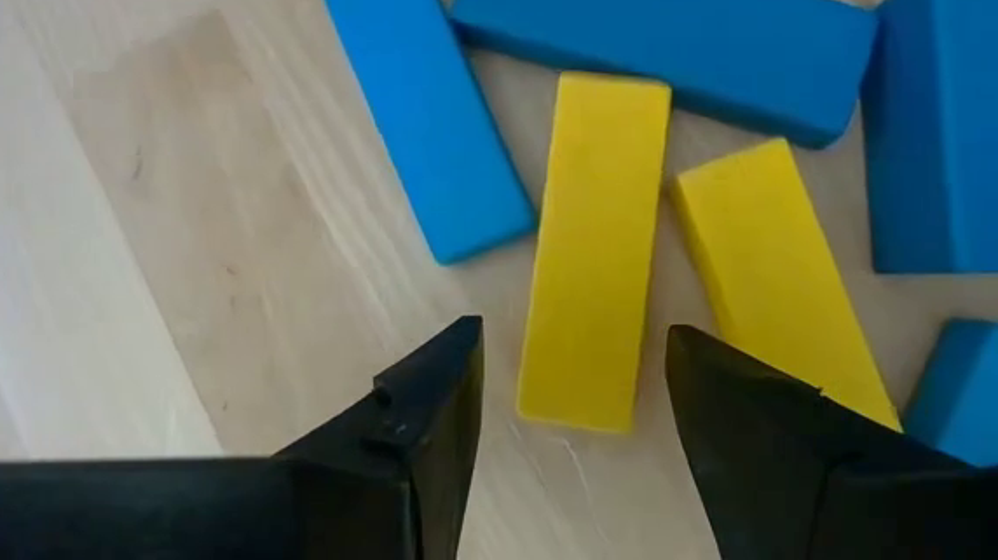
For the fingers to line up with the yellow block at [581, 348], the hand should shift 0.1 cm to the left.
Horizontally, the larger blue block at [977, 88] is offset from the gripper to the right.
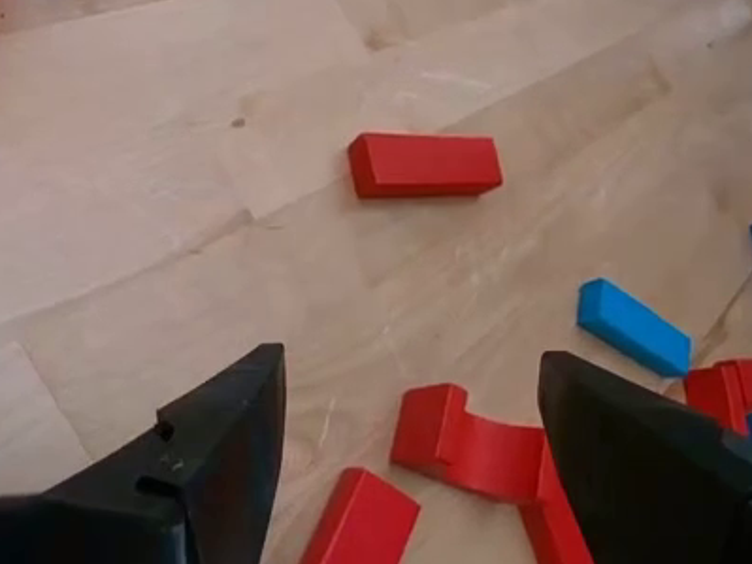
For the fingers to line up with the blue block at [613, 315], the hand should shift 12.0 cm to the right.
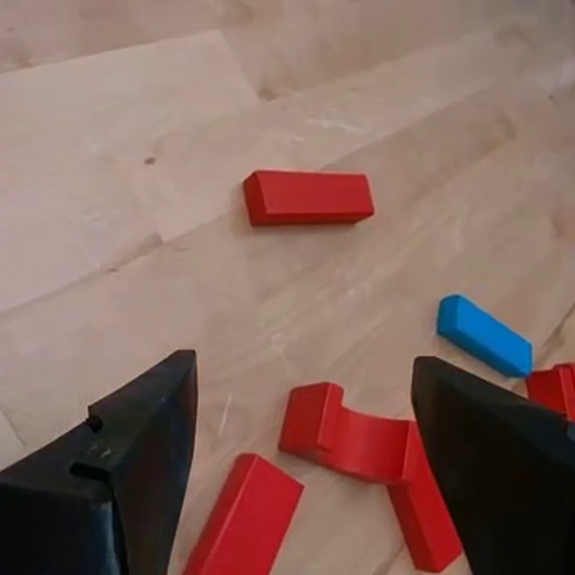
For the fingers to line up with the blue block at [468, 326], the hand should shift 11.7 cm to the right.
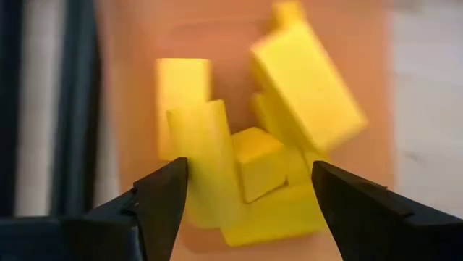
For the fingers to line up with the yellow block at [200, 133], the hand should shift 2.6 cm to the left.
